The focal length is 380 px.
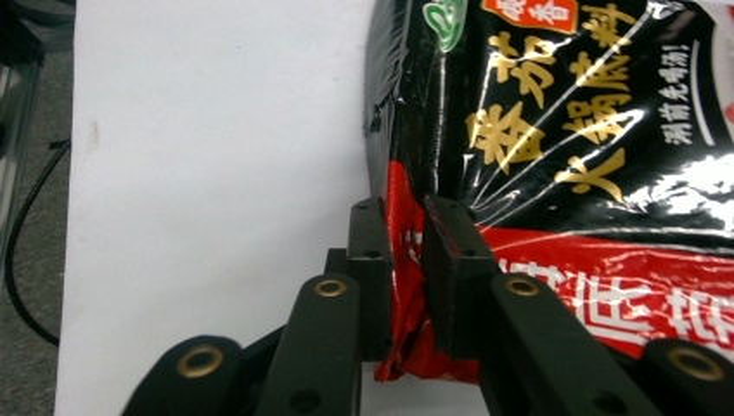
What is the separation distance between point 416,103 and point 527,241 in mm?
44

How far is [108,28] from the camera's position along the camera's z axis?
167mm

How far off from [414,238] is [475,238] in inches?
0.72

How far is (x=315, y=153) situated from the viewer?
139 millimetres

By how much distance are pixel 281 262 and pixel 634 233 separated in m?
0.098

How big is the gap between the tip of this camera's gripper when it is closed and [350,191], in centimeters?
2.8

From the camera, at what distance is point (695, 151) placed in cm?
11.0

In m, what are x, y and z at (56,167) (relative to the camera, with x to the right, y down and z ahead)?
(-0.748, -0.099, 0.895)

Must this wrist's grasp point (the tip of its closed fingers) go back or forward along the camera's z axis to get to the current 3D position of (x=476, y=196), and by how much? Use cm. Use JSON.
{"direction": "back", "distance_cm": 2.1}

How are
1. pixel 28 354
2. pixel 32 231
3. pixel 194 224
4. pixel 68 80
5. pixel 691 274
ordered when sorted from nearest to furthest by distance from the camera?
pixel 691 274 → pixel 194 224 → pixel 28 354 → pixel 32 231 → pixel 68 80

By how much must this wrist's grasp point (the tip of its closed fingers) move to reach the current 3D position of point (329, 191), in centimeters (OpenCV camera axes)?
(-2.3, -1.3, 1.9)

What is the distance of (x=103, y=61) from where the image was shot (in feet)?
0.522

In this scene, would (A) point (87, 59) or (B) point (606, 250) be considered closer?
(B) point (606, 250)

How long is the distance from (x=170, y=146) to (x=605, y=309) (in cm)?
14.6

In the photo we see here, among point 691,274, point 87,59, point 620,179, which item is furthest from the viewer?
point 87,59

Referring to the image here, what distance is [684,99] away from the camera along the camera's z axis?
0.116 metres

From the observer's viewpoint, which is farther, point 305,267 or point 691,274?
point 305,267

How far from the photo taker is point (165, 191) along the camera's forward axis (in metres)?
0.133

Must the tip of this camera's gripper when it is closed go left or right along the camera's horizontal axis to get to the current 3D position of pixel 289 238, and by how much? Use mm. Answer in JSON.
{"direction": "left", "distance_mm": 35}

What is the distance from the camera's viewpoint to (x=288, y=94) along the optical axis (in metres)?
0.150

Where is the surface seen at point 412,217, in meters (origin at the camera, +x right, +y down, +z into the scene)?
(0.011, 0.002, 0.092)

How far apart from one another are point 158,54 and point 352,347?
0.161 metres

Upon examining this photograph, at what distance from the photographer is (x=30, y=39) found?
0.991m

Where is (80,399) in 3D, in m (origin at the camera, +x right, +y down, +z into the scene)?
(-0.082, 0.054, 0.106)

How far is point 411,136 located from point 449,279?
0.039 meters

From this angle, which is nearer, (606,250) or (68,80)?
(606,250)

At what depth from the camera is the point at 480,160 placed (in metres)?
0.096
